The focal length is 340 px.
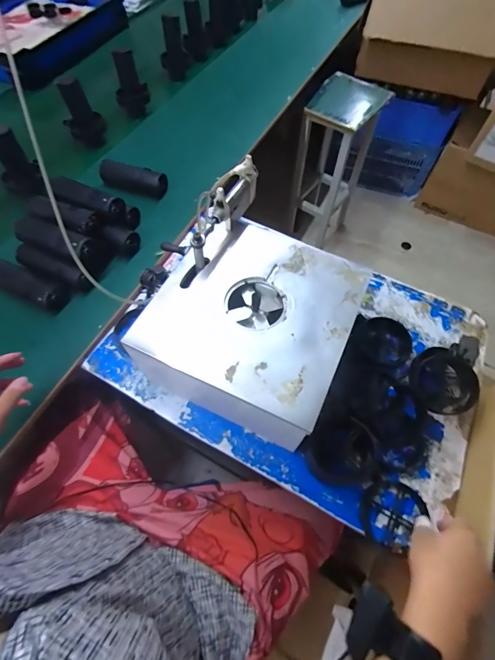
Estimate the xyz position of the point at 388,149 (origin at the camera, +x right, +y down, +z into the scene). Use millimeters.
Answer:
(752, -962, 1796)

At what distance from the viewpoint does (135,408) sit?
1106 millimetres

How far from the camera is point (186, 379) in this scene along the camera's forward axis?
0.629 meters

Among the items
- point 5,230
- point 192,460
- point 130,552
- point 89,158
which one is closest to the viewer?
point 130,552

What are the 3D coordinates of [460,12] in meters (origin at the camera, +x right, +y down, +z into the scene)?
(0.820, -1.223, 1.296)

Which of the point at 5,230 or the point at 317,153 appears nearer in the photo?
the point at 5,230

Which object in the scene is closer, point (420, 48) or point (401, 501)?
point (401, 501)

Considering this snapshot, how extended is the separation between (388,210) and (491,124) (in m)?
0.590

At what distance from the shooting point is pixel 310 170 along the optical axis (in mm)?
1648

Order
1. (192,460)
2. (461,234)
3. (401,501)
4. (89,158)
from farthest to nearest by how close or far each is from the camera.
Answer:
(461,234), (192,460), (89,158), (401,501)

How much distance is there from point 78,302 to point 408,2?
66.91 inches

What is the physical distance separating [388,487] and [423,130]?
1795 mm

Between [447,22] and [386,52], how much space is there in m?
0.234

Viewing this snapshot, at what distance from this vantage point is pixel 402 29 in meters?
1.389

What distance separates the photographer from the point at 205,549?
21.62 inches

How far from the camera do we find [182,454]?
1.167 metres

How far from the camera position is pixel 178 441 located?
115.8cm

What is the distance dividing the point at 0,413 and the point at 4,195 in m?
0.639

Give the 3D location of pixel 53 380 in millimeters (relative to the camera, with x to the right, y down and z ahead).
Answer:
(-369, 96, 641)

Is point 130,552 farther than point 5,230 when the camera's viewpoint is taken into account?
No

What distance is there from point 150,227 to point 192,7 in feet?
3.212

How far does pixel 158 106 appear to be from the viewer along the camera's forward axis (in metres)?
1.095

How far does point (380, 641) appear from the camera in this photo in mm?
344
